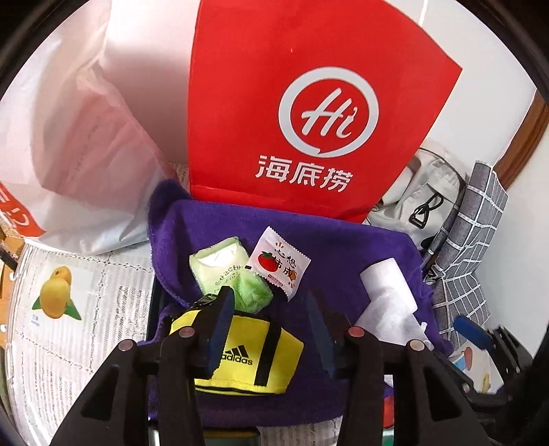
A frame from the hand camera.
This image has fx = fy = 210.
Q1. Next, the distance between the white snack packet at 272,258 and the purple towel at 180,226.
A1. 100 millimetres

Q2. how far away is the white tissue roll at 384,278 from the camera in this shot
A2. 224 millimetres

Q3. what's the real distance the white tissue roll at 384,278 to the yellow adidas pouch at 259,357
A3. 171 millimetres

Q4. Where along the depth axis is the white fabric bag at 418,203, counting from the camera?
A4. 253 millimetres

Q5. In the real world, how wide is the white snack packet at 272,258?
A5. 62 millimetres

